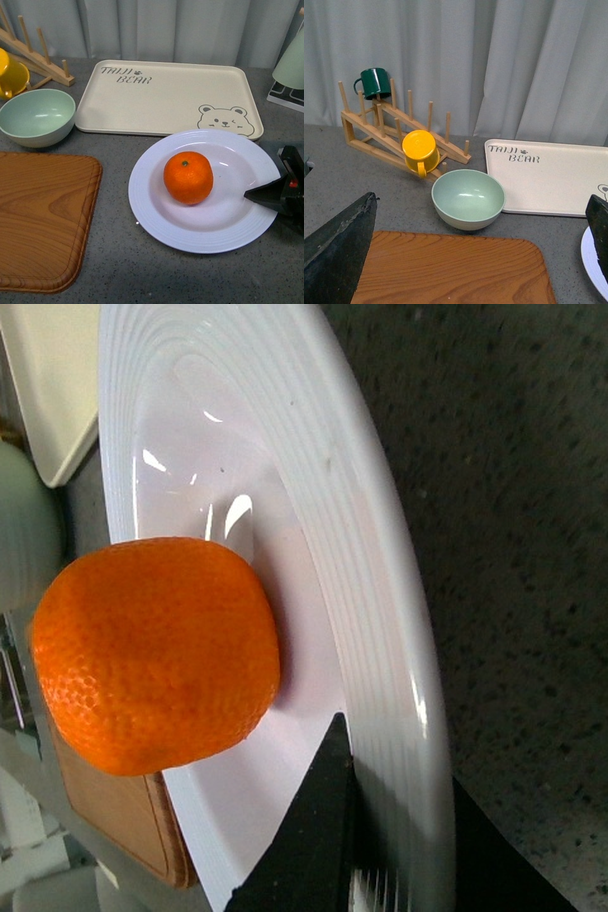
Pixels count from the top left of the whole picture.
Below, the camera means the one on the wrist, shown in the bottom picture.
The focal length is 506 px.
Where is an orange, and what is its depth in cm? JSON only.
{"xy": [156, 653], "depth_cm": 12.5}
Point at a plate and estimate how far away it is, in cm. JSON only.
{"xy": [289, 456], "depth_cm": 7.5}
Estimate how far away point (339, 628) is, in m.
0.076
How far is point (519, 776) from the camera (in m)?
0.126
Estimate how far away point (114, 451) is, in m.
0.196
